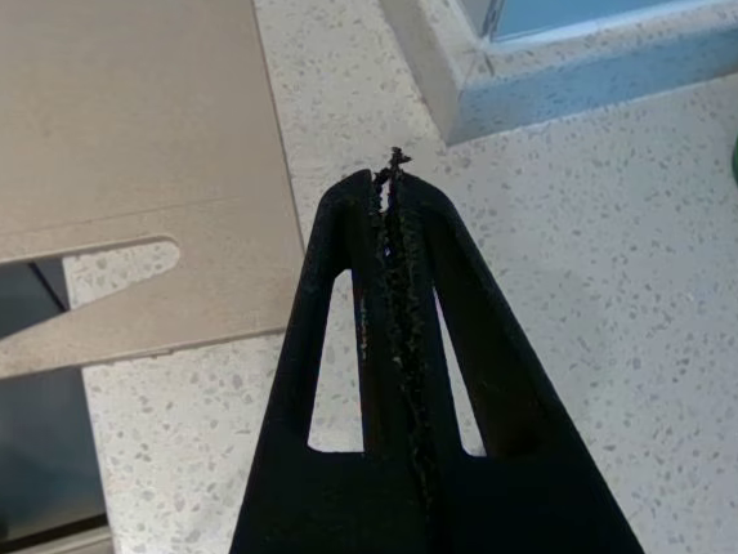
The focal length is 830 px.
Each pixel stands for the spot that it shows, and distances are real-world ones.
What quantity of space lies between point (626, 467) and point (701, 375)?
4.9 cm

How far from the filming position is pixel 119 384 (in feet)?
1.021

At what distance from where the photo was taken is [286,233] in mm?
346

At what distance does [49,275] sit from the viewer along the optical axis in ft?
1.121

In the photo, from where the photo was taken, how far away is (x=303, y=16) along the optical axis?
1.306ft

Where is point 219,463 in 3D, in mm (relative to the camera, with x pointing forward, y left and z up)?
(301, 55, -67)

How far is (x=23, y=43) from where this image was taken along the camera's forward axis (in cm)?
38.3

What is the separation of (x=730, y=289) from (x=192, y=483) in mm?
226

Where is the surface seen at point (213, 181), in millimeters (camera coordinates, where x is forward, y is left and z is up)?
(355, 69, 42)

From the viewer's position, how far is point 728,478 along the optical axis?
31.4 cm

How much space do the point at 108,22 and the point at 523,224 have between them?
22.0 centimetres

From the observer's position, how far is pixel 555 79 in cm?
35.1

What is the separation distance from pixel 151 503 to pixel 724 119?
0.295 meters

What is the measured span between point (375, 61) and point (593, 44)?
0.099m

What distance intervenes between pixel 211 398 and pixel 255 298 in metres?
0.044

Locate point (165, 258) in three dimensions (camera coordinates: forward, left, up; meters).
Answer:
(0.341, 0.086, 0.008)

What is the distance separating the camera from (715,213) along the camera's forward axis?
1.186 ft

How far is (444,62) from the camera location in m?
0.335
